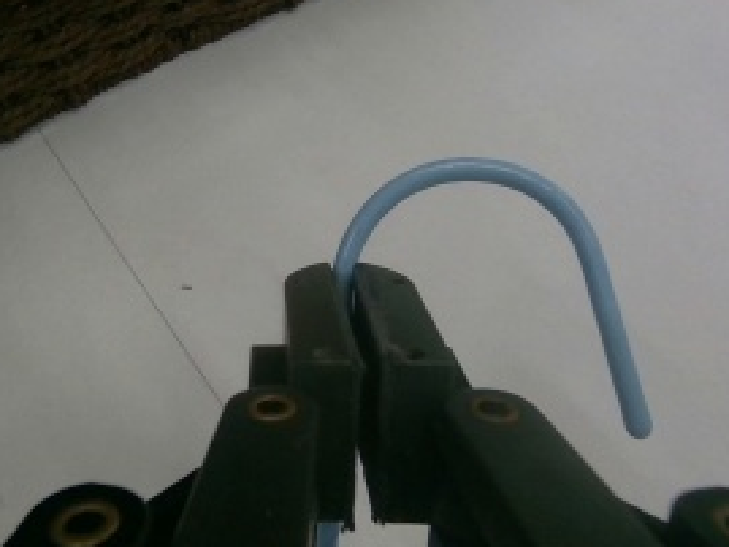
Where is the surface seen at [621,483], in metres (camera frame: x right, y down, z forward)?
(0.073, 0.060, 0.177)

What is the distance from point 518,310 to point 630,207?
6.1 cm

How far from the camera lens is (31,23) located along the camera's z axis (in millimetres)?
178

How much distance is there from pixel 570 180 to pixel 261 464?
192mm

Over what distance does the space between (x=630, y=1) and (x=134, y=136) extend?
21.9 centimetres

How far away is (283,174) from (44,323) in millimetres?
94

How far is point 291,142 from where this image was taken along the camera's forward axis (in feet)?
0.708

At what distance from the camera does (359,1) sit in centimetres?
25.4

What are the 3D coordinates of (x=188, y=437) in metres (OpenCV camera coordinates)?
(-0.051, 0.047, 0.164)

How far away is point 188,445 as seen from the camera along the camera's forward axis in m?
0.163

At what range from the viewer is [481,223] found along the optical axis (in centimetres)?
21.1

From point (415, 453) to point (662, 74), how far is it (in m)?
0.234

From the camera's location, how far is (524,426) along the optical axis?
7.0 cm

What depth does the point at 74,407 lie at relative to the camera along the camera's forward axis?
6.40 inches

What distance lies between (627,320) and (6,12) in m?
0.219

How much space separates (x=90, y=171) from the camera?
0.199 meters

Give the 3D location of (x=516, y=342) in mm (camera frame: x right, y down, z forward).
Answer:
(47, 22, 192)

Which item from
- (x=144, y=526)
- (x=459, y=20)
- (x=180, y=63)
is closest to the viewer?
(x=144, y=526)

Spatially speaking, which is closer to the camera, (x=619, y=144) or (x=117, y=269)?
(x=117, y=269)

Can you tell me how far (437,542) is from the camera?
7.6cm

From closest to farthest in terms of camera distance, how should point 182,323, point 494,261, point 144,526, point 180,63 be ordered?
point 144,526 → point 182,323 → point 494,261 → point 180,63

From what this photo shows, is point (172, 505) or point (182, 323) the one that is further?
point (182, 323)

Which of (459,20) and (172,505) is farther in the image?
(459,20)
